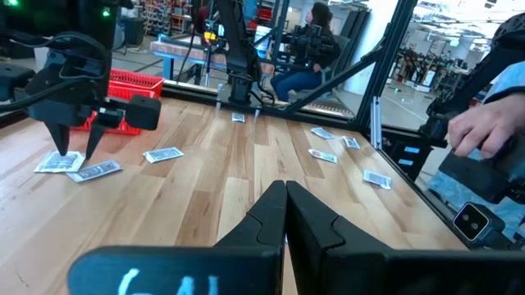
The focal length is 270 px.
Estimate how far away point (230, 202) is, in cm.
37.8
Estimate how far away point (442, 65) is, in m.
3.53
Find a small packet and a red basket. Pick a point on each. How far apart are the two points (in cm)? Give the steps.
Small packet: at (372, 177), depth: about 54.6 cm
Red basket: at (120, 90), depth: about 57.0 cm
Offset across the image: about 56.4 cm
Depth offset = 57.0 - 54.6 = 2.4 cm
Straight-line distance = sqrt(offset across the image^2 + depth offset^2) = sqrt(56.4^2 + 2.4^2) = 56.5 cm
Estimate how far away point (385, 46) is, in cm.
71.0
